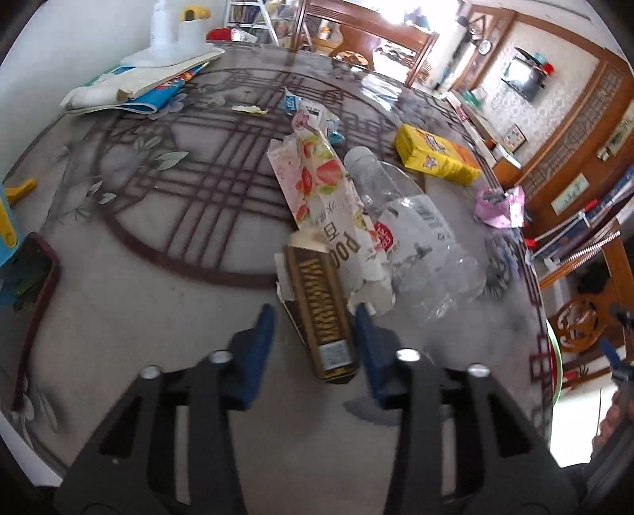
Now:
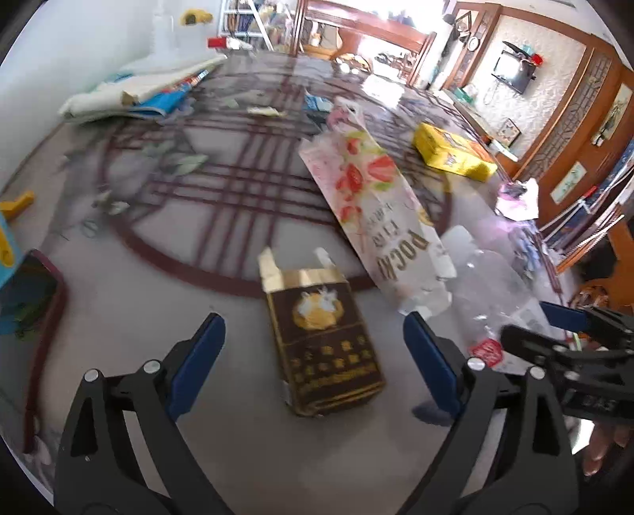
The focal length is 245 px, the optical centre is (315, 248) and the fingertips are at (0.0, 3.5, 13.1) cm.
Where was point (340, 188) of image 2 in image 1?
[300, 188]
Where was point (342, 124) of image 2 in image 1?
[301, 127]
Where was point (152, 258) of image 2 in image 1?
[131, 245]
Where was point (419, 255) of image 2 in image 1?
[351, 257]
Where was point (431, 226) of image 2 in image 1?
[365, 230]
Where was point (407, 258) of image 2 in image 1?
[341, 259]
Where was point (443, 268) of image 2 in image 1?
[371, 272]
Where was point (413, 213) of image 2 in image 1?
[349, 217]
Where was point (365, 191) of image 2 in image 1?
[313, 193]
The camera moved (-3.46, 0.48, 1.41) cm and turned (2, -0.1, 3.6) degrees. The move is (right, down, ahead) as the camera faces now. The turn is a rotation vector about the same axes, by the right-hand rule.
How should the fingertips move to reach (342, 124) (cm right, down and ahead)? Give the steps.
In image 1: (301, 127)
Lens distortion: too large to triangulate
Depth ~ 16.3 cm
Right of the camera ~ 2.0 cm
Down from the camera ~ -9.2 cm
From the fingertips = (right, down, depth) - fingertips = (2.0, -9.2, 16.3) - (0.0, 3.5, 13.1) = (2.0, -12.7, 3.2) cm
Between the fingers? no
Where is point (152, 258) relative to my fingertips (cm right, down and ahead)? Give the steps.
In image 1: (131, 245)
Lens distortion: too large to triangulate
Depth ~ 13.7 cm
Right of the camera ~ -10.9 cm
Down from the camera ~ 0.7 cm
From the fingertips = (right, down, depth) - fingertips = (-10.9, 0.7, 13.7) - (0.0, 3.5, 13.1) = (-10.9, -2.8, 0.6) cm
Between the fingers? no
